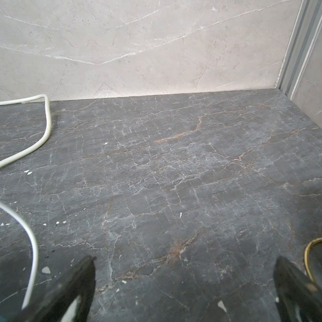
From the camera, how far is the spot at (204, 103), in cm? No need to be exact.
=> That's 38cm.
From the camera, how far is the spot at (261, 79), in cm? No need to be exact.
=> That's 42cm.
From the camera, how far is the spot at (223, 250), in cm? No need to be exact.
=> That's 17cm.
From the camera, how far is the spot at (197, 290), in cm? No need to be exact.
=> That's 15cm.
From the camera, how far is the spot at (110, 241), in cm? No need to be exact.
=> That's 20cm.
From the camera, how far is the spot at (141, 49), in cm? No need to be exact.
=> That's 40cm.
